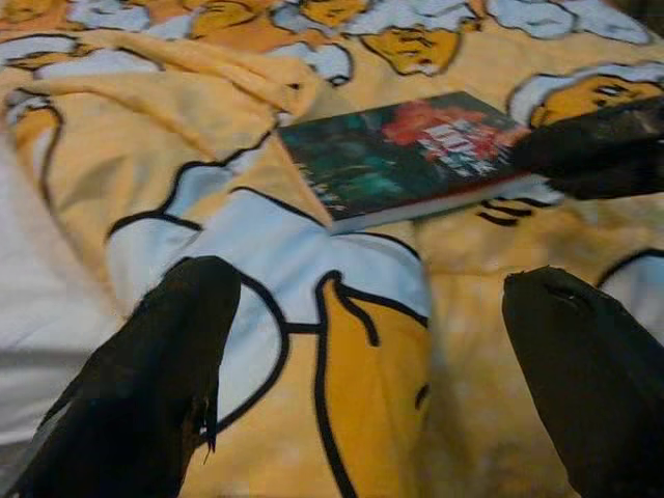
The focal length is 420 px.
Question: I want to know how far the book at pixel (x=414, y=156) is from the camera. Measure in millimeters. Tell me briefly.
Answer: Its depth is about 333 millimeters.

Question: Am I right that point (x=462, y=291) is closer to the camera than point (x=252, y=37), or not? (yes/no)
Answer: yes

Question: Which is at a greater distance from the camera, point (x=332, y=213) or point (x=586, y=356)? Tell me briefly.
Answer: I think point (x=332, y=213).

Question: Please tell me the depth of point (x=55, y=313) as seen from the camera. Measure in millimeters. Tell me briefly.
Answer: Around 297 millimeters.

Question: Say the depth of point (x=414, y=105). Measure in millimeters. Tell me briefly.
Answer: Looks like 396 millimeters.

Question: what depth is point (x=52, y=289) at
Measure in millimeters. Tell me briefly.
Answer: Looks like 310 millimeters.

